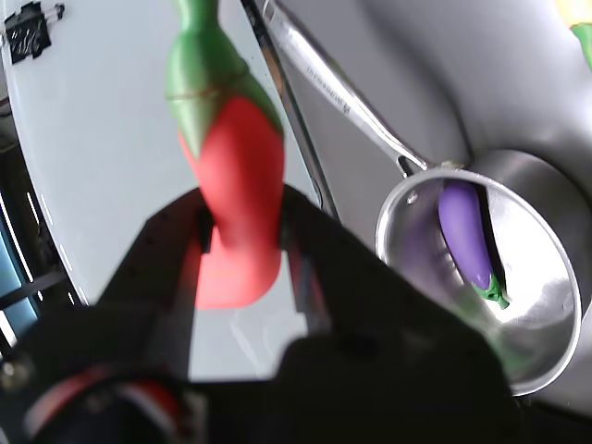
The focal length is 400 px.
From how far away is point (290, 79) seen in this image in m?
0.534

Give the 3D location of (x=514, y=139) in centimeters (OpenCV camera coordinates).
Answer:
(19.8, -7.4, 29.2)

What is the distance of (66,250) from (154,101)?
22.6 centimetres

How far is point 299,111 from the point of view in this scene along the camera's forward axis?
1.808 feet

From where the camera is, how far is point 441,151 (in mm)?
374

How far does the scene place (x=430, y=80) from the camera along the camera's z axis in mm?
345

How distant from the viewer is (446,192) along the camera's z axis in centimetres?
35.1

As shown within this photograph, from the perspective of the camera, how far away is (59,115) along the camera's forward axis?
43.5cm

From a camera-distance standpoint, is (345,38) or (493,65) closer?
(493,65)

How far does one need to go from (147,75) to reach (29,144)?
0.187 meters

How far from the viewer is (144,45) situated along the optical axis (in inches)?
18.54

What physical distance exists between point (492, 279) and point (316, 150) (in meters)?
0.309

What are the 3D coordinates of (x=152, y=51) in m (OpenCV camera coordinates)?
(-0.182, -0.236, 0.476)

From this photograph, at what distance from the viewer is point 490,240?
1.169ft

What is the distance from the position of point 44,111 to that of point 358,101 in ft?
1.308
